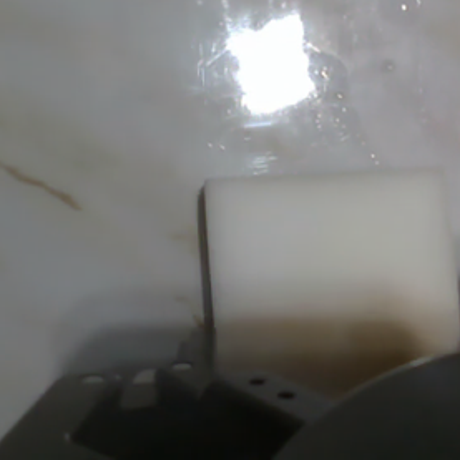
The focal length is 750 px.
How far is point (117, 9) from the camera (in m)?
0.237
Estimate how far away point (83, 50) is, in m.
0.237
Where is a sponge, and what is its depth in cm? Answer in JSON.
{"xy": [331, 266], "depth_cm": 20.7}
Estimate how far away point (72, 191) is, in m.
0.235
